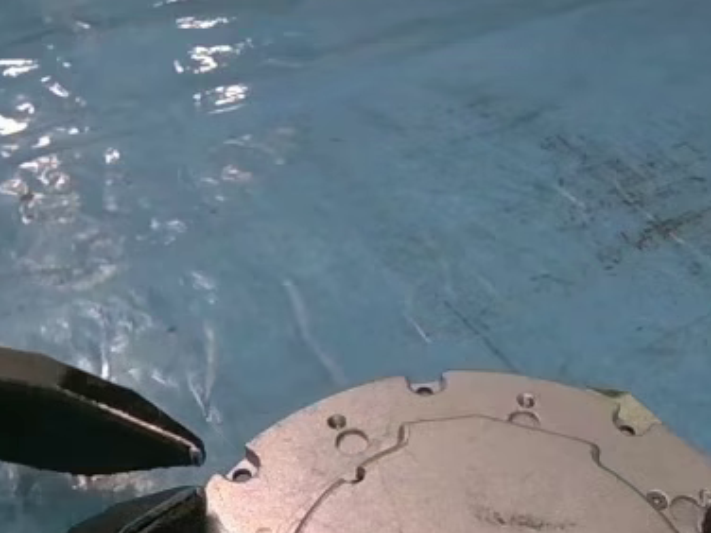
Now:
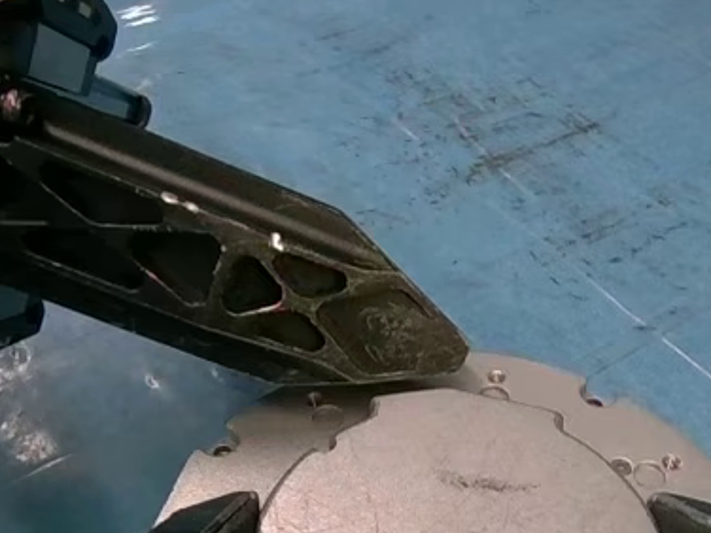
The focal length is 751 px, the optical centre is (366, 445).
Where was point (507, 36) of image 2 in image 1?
[655, 102]
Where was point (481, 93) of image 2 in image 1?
[639, 159]
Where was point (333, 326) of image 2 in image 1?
moved
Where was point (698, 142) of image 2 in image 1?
out of view
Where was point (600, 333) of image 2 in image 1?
out of view
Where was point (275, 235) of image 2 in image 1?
moved
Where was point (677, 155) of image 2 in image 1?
out of view
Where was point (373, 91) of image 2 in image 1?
[528, 157]
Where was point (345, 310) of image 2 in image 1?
moved
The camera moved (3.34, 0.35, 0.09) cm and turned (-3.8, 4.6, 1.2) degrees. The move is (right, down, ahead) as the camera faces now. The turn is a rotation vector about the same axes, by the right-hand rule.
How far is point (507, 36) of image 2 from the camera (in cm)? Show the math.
Same point in image 1: (655, 102)
Lens distortion: small
Corrected for the turn = (655, 102) rotated by (3.8, -4.6, -1.2) degrees = (588, 45)
Shift in x = 588 - 507 = 81 px
Pixels from centre = 588 - 366 = 222 px
Depth = (focal length * move right - pixels from centre * move ahead) / shift = (751 * 3.34 - 222 * 0.09) / 81 = (2508.34 - 19.98) / 81 = 2488.36 / 81 = 30.7 cm
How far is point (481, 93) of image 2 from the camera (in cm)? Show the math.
Same point in image 1: (639, 159)
Lens distortion: small
Corrected for the turn = (639, 159) rotated by (3.8, -4.6, -1.2) degrees = (573, 103)
Shift in x = 573 - 481 = 92 px
Pixels from centre = 573 - 366 = 207 px
Depth = (focal length * move right - pixels from centre * move ahead) / shift = (751 * 3.34 - 207 * 0.09) / 92 = (2508.34 - 18.63) / 92 = 2489.71 / 92 = 27.1 cm
